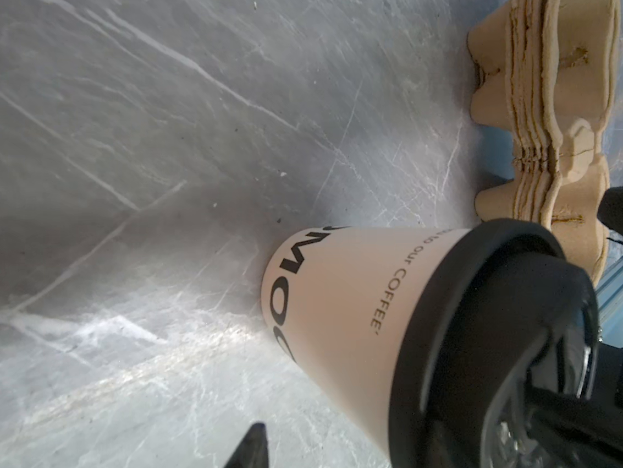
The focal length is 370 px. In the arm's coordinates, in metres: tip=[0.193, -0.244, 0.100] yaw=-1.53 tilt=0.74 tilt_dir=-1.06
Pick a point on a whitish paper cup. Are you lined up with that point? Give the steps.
Whitish paper cup: at (346, 320)
Where the gripper would land if lowered vertically: (218, 325)
Offset right in the picture ≈ 0.016 m
Offset up in the picture ≈ 0.021 m
Picture right, in the arm's axes = (cos(yaw), sin(yaw)) = (cos(-1.53), sin(-1.53)) = (0.041, -0.999)
Picture up, in the arm's axes = (-sin(yaw), cos(yaw)) = (0.999, 0.041)
Move = offset right * picture right + offset up * picture up = 0.016 * (0.041, -0.999) + 0.021 * (0.999, 0.041) = (0.022, -0.015) m
Target = tip + move = (0.193, -0.244) + (0.022, -0.015) = (0.215, -0.259) m
Length of the move = sqrt(0.022^2 + (-0.015)^2) = 0.027 m
Lined up (within 0.02 m)? 0.027 >= 0.02, so no
